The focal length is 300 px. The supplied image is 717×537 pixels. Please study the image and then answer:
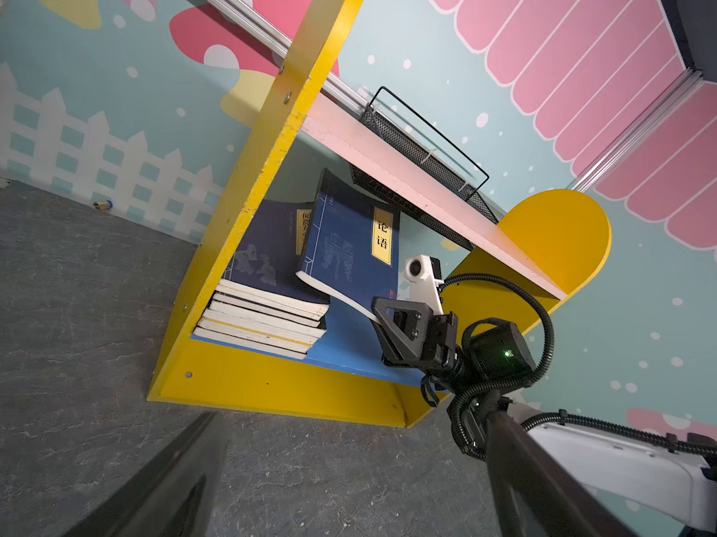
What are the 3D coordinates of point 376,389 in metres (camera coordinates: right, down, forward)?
(0.040, 0.250, 0.678)

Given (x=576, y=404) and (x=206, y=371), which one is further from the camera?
(x=576, y=404)

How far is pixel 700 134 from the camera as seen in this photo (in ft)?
2.33

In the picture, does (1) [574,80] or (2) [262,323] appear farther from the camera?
(1) [574,80]

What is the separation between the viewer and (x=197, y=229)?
0.68m

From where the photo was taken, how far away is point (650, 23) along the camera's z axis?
66.7cm

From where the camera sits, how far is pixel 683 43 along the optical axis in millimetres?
700

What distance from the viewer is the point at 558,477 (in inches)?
2.73

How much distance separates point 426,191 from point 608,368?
2.262ft

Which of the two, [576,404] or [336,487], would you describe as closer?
[336,487]

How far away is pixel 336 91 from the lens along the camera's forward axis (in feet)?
1.82

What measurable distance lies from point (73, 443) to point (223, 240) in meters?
0.28

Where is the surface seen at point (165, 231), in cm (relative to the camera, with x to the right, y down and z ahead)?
(-43.0, -7.9, 65.7)

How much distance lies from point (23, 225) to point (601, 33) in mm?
1154

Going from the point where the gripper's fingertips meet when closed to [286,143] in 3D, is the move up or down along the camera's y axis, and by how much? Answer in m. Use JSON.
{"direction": "up", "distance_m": 0.146}

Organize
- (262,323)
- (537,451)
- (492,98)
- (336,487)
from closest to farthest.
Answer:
(537,451)
(262,323)
(336,487)
(492,98)

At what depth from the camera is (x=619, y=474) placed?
325mm

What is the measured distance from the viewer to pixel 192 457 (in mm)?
78

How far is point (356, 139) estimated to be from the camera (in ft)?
1.00

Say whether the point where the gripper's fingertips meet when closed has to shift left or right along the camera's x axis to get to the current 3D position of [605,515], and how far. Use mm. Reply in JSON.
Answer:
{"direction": "right", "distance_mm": 51}

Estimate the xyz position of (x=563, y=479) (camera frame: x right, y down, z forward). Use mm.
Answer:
(46, 44, 69)

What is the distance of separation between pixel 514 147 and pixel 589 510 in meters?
0.86

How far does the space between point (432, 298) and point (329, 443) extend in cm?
31.1

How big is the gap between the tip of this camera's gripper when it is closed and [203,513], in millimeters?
45

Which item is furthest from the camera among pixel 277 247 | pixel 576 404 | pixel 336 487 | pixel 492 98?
pixel 576 404

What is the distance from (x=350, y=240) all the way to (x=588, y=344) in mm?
730

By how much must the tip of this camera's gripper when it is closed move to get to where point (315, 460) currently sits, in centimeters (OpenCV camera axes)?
(-6.7, 23.9, 39.5)
